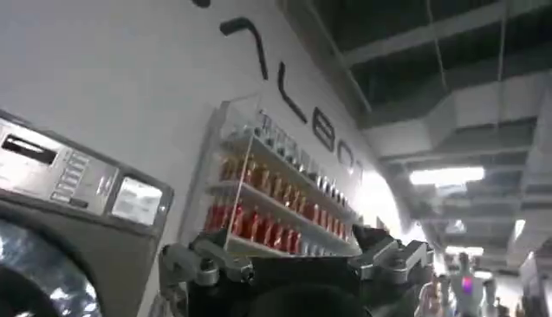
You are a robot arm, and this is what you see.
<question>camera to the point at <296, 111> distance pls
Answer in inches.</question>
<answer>124.0 inches.</answer>
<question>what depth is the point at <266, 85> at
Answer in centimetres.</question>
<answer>276.7 centimetres.</answer>
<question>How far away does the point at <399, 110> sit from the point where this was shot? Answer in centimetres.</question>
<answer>422.3 centimetres.</answer>
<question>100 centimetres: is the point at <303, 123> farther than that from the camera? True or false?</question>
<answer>True.</answer>
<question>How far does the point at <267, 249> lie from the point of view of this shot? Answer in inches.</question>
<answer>72.7 inches.</answer>
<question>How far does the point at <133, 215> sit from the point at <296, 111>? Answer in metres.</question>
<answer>2.655 metres.</answer>
